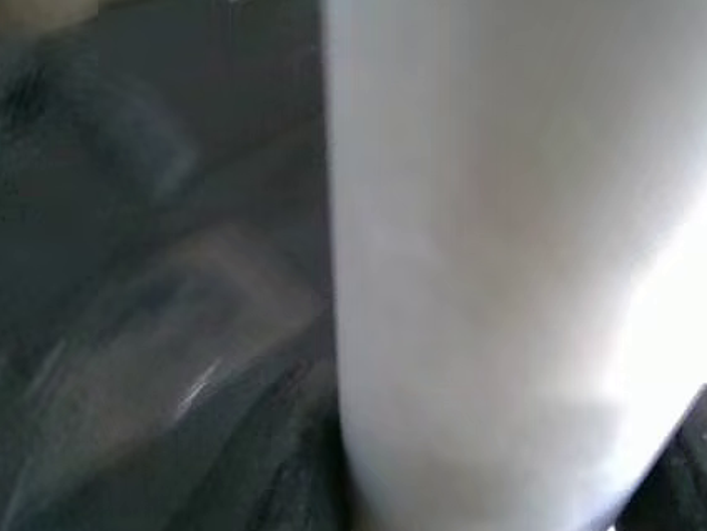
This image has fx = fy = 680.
Tell me how far into the scene the spot at pixel (218, 510) sits, measured from the camera. Answer in millimetres. No need to be exact. Leave out the unit. -> 65
Tell me how far into the scene the spot at pixel (627, 385) sits, measured from the camera. Answer in millimetres. No need to be exact. Leave out the unit. -> 53
Tell me how far into the scene the spot at pixel (509, 77) sits, measured from the camera. Answer in millimetres. No need to be exact. Leave out the unit. -> 44
Tell me how far into the scene the spot at pixel (348, 411) sits, measured from the camera. Answer in millimetres. No need to be exact. Leave out the unit. -> 68
Tell me how far into the scene the spot at pixel (667, 461) sits, measured from the camera. Answer in millimetres. No need to be exact. Leave out the unit. -> 65
Tell me how far into the scene the spot at pixel (629, 450) sits, measured from the camera. Answer in millimetres. No need to be exact. Leave out the unit. -> 59
